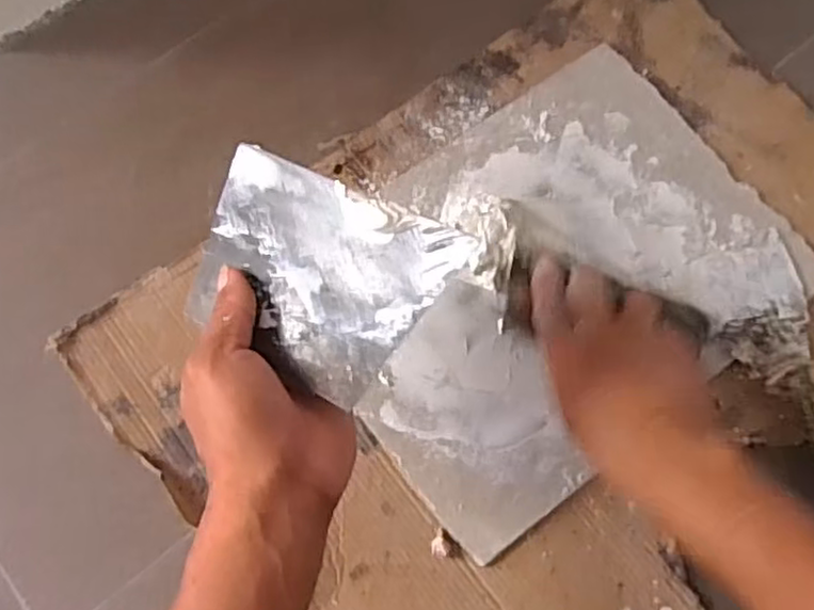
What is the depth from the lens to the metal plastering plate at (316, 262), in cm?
37.2
